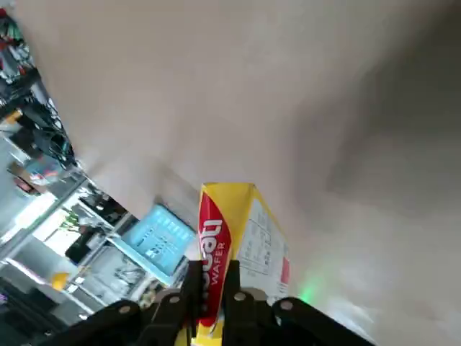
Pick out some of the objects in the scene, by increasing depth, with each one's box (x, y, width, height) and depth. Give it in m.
1. yellow object: [194, 183, 96, 162]; 0.155 m
2. light blue plastic basket: [114, 205, 82, 80]; 0.844 m

